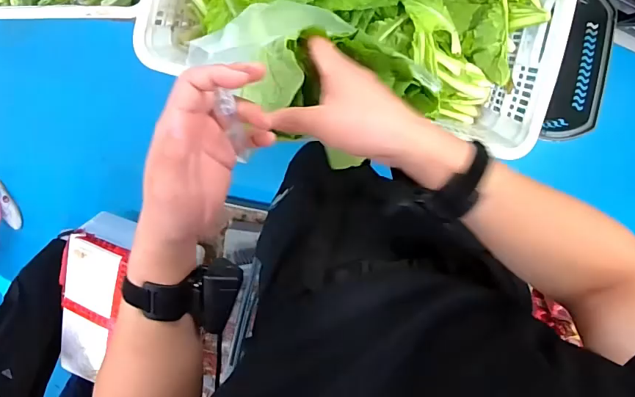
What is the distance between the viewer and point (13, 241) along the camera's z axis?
1741 mm

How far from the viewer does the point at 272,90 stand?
0.474 meters

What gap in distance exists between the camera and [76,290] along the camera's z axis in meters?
1.251

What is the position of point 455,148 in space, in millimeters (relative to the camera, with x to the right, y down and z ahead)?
(116, -40, 364)

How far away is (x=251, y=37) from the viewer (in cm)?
49.1

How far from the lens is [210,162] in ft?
1.209

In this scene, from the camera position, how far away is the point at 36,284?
1288 mm

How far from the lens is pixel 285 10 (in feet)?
1.694

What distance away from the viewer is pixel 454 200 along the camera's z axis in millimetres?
380

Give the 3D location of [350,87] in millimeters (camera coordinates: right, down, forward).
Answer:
(29, -98, 387)

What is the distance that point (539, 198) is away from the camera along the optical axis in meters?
0.332

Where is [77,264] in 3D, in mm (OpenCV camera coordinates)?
(-733, 222, 1236)
